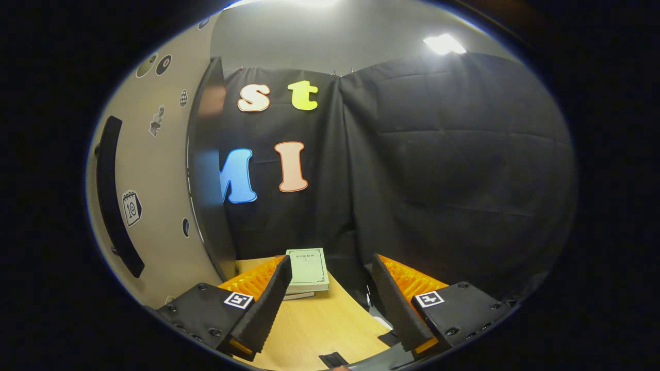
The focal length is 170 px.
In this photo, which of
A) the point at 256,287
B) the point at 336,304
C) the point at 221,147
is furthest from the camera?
the point at 221,147

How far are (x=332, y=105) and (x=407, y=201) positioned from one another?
2.277 ft

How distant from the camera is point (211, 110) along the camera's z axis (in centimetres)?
34.4

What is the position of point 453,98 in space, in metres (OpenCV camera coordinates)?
(0.535, -0.449, 0.459)

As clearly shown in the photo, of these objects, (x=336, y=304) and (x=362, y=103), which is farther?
(x=362, y=103)

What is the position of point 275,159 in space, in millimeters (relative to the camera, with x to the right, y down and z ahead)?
(-266, -161, 741)

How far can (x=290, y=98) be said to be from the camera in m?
0.739

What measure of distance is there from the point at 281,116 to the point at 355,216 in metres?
0.709

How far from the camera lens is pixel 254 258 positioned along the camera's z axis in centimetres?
71.8

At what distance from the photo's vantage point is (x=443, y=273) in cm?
58.1

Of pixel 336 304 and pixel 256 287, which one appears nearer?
pixel 256 287

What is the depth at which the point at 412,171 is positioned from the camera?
0.677 m

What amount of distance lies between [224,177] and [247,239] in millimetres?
360

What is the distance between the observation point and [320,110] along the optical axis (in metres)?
0.796

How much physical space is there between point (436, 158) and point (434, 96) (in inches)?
13.17

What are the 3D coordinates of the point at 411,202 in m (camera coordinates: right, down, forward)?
(0.380, 0.069, 0.707)

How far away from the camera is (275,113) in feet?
2.362

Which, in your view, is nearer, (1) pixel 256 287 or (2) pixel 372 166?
(1) pixel 256 287

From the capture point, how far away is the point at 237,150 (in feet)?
2.176

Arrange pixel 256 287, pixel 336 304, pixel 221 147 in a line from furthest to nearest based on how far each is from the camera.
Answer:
pixel 221 147 → pixel 336 304 → pixel 256 287

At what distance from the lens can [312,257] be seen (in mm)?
605

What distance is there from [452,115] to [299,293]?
0.993 meters

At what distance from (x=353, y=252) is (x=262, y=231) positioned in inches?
21.24
